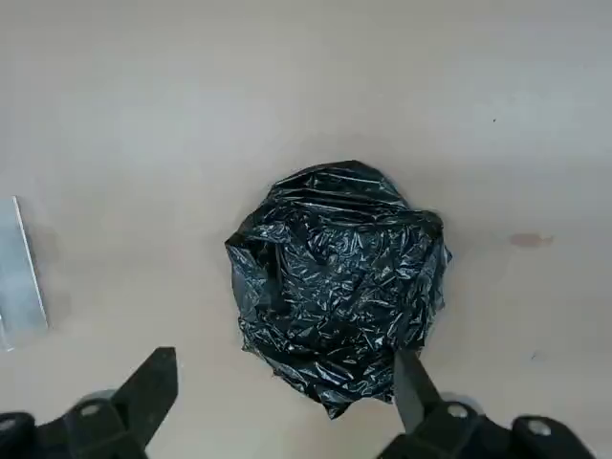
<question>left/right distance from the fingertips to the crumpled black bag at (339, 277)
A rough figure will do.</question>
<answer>Right: 0.05 m.</answer>
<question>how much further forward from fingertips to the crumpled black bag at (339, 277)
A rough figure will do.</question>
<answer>About 0.43 m.</answer>
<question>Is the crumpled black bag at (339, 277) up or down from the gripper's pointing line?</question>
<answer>Down.</answer>
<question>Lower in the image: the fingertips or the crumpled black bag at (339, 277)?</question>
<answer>The fingertips.</answer>
